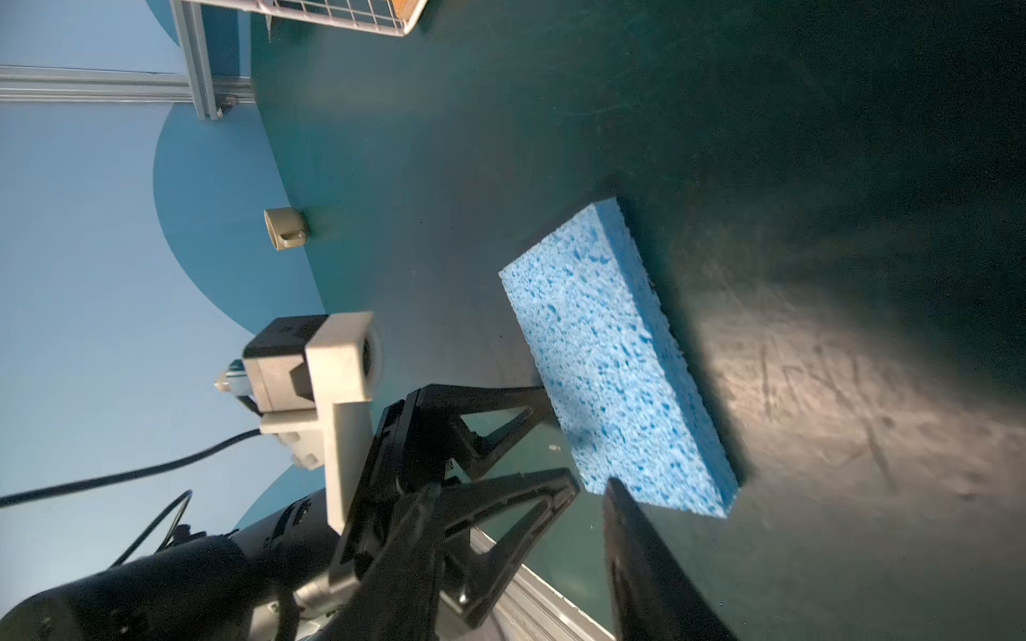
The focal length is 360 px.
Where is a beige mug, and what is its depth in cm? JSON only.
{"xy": [286, 225], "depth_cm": 61.0}
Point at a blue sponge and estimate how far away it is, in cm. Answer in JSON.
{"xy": [636, 421], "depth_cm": 15.2}
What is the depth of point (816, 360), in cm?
11.2
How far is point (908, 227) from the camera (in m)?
0.089
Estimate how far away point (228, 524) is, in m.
0.658
